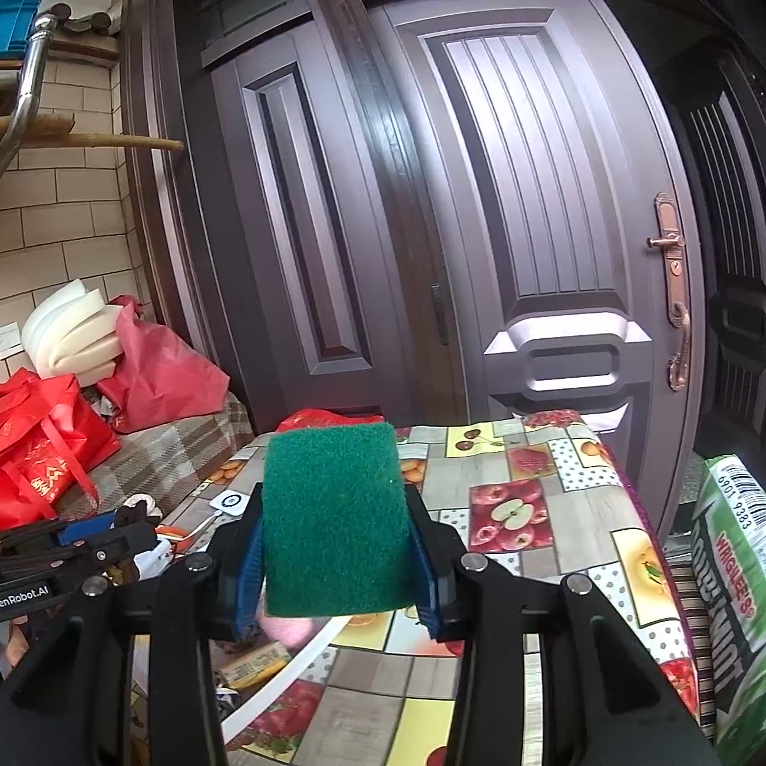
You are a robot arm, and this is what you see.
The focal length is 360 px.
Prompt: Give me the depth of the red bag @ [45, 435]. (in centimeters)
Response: Roughly 54.3 cm.

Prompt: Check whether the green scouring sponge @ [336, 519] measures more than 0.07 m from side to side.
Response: No.

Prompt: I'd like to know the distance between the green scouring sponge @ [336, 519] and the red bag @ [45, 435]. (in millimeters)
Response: ~724 mm

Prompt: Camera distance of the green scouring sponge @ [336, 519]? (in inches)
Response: The depth is 3.7 in.

